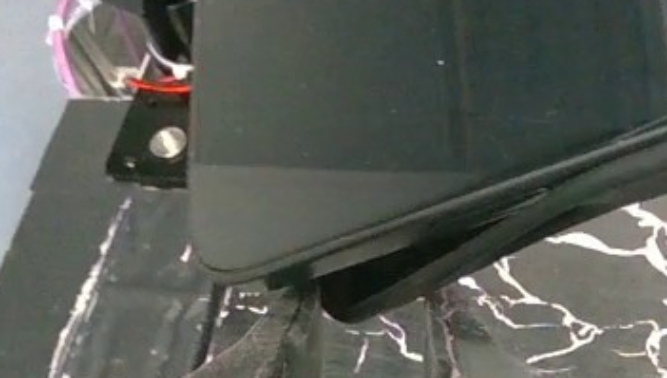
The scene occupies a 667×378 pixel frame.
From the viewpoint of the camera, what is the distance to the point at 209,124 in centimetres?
12.7

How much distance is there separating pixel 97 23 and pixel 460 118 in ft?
1.572

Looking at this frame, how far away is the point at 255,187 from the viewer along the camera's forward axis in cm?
11.7

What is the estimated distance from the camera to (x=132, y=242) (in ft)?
1.447

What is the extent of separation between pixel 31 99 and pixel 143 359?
0.650 ft

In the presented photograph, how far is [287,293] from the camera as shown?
0.130 meters

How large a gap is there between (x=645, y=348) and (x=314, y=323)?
0.263 meters

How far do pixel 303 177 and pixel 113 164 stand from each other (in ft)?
1.225

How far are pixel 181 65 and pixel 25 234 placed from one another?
124mm

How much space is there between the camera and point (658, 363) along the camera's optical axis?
1.130ft

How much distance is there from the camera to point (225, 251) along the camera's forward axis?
116 millimetres

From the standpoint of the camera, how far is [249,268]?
0.369 ft

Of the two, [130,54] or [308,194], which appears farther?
[130,54]

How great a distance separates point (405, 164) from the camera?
0.102 metres

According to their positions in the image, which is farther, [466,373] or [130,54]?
[130,54]

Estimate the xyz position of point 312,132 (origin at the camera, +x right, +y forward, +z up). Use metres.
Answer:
(-0.003, 0.114, 0.008)

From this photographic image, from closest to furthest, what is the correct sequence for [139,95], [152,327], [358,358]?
1. [358,358]
2. [152,327]
3. [139,95]

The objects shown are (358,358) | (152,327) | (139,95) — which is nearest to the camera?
(358,358)

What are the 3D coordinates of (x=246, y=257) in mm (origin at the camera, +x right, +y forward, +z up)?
(-11, 113, -9)

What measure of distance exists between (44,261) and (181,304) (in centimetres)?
8.3

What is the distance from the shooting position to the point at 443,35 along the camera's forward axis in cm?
10.5

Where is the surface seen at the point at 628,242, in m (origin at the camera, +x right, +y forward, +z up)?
(0.140, 0.379, -0.025)

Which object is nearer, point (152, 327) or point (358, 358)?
point (358, 358)
